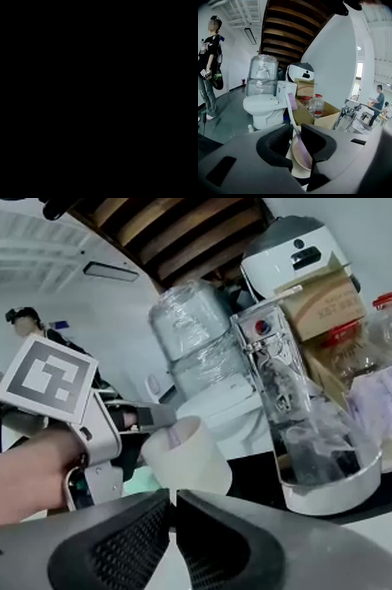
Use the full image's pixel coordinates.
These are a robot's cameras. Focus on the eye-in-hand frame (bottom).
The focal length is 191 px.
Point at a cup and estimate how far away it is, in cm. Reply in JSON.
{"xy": [189, 457], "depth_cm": 19.6}
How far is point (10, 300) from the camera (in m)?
1.75
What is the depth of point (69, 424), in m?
0.13
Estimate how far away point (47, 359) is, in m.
0.14
